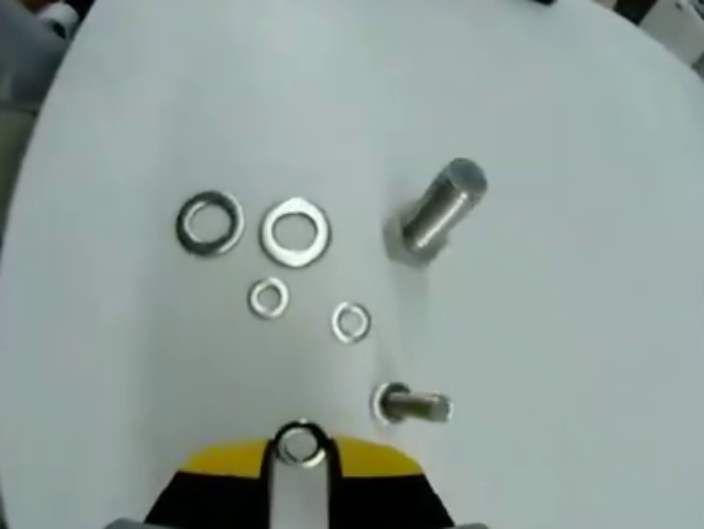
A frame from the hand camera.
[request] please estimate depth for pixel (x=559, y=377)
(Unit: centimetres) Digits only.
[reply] 18.3
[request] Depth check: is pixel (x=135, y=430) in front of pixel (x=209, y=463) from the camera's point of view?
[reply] no
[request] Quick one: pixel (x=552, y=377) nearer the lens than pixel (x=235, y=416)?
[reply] no
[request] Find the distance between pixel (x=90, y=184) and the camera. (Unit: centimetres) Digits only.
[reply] 16.9
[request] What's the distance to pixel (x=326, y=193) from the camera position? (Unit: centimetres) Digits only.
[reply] 18.9
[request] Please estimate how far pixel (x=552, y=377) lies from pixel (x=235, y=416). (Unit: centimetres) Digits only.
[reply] 17.0
